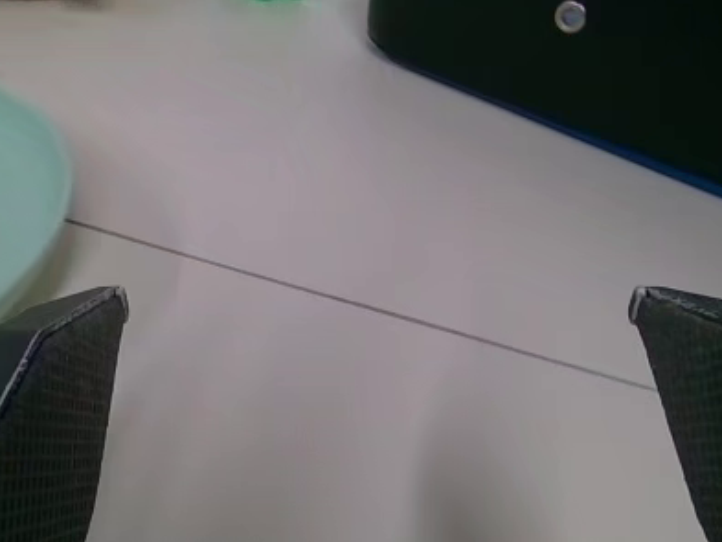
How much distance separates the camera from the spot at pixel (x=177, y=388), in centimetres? Around 17.4 centimetres.
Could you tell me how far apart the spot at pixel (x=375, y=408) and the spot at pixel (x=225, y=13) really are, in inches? Around 12.1 inches.
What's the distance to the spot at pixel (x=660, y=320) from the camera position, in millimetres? Around 102 millimetres.
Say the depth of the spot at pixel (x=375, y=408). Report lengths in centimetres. Around 18.5 centimetres.
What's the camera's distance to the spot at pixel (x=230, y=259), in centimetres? Around 22.2 centimetres.
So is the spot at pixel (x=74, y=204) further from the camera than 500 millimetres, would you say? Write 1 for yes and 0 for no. 0
